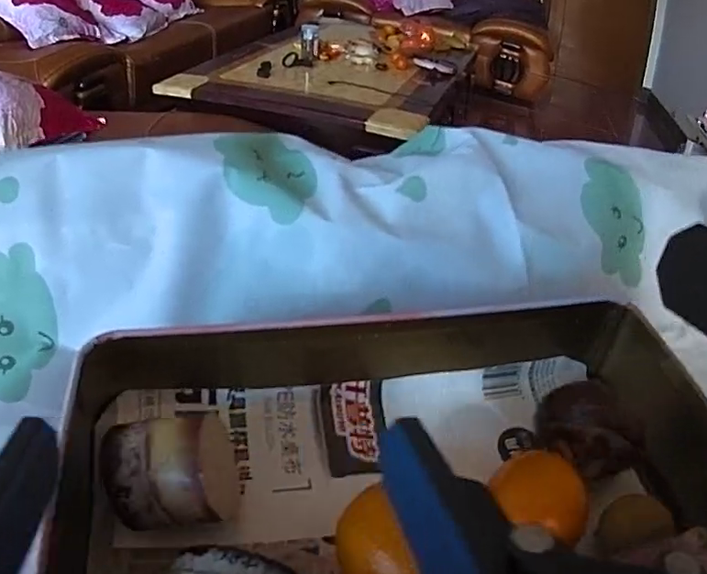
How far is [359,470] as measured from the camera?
7.18 inches

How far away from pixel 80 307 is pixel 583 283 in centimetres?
22.0

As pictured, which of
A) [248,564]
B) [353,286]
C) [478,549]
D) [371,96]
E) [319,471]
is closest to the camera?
[478,549]

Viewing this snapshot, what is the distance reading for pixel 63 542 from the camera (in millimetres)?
113

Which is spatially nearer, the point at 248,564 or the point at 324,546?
the point at 248,564

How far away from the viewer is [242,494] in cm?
16.7

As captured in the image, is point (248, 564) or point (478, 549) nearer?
point (478, 549)

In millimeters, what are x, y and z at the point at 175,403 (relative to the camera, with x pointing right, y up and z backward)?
(-59, -40, -179)

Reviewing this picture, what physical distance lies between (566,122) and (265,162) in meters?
3.316

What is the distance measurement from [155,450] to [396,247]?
119mm

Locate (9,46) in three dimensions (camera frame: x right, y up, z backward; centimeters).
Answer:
(-130.4, 97.5, -176.0)

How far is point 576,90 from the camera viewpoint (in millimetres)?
3744

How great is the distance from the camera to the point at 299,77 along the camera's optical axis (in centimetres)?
160.4

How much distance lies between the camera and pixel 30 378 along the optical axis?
0.180 meters

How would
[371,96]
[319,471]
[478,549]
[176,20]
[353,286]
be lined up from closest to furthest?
[478,549], [319,471], [353,286], [371,96], [176,20]

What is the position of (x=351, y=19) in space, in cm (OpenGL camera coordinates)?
(5.5, 159.3, -311.8)

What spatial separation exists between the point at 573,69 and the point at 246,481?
14.632 ft

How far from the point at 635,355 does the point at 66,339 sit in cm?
22.2

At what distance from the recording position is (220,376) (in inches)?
7.09

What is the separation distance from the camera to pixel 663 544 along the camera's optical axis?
4.90 inches

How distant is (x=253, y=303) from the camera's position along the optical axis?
0.696 feet

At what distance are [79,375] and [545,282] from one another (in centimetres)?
19.2

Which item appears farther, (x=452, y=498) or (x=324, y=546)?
(x=324, y=546)
